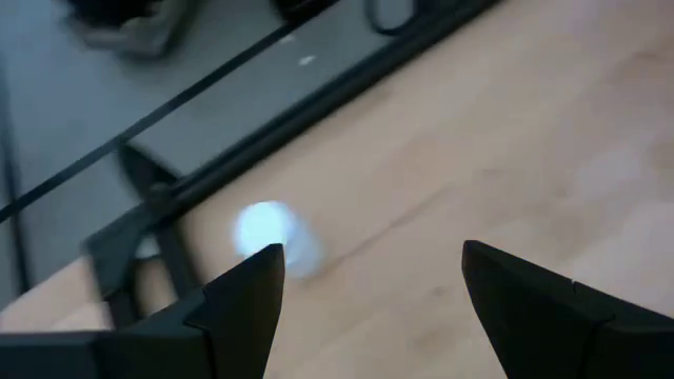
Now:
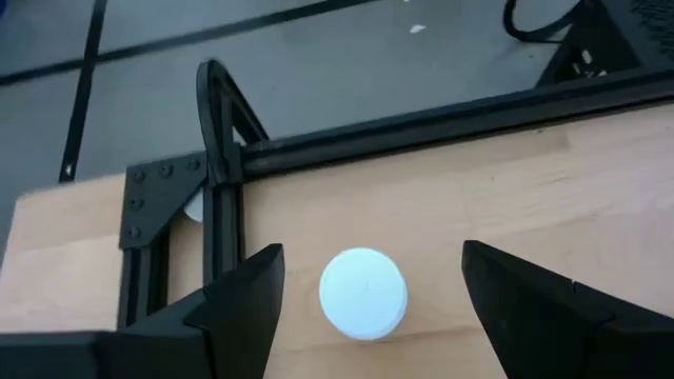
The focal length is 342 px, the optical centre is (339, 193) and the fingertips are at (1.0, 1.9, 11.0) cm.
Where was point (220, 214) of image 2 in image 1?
[168, 246]
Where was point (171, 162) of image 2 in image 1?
[116, 223]
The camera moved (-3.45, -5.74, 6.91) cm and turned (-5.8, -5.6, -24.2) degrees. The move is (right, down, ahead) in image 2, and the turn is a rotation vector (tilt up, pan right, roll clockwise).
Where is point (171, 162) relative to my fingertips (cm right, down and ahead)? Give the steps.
Match in image 1: (116, 223)
Lens distortion: small
Without the rotation = (116, 223) rotated by (5.8, 5.6, 24.2) degrees = (172, 106)
Disparity in y = 106 − 162 = -56 px
Pixels from centre = 106 − 193 = -87 px
Depth = (focal length × move down − pixels from centre × move ahead) ÷ disparity = (342 × (-5.74) − (-87) × 6.91) ÷ (-56) = (-1963.08 − (-601.17)) ÷ (-56) = -1361.91 ÷ (-56) = 24.3 cm
Right of the camera ≈ -12.1 cm
Down from the camera ≈ -2.2 cm
Offset = (right, down, depth) − fingertips = (-12.1, -2.2, 24.3) − (1.0, 1.9, 11.0) = (-13.1, -4.1, 13.3) cm
Would closing now pinch that exact spot? no
